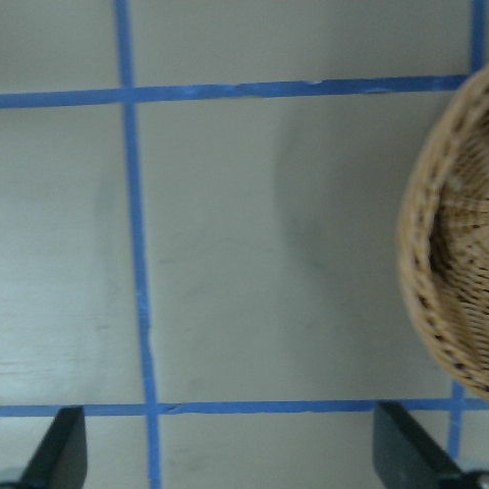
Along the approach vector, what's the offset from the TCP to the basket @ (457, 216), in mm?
about 169 millimetres
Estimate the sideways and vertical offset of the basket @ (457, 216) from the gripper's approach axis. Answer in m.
right: 0.168 metres, up: 0.059 metres
